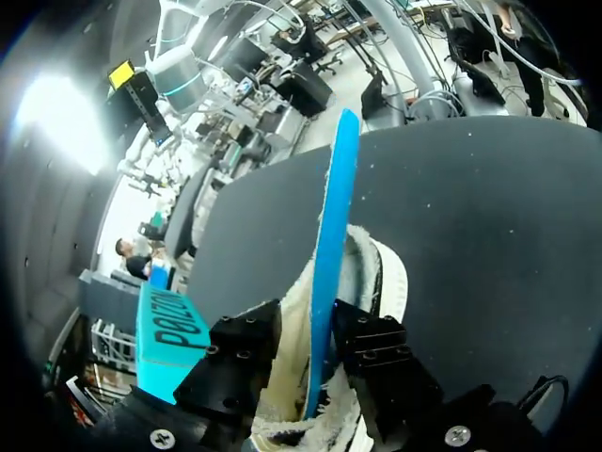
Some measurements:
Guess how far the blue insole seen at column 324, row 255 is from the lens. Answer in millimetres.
98 millimetres
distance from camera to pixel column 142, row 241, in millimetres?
3470 millimetres
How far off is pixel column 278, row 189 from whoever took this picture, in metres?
0.342 metres
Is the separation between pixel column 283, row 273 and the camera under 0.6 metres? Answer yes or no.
Yes
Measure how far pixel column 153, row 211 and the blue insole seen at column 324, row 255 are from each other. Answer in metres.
4.891 metres
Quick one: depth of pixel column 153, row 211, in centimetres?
350.8 centimetres
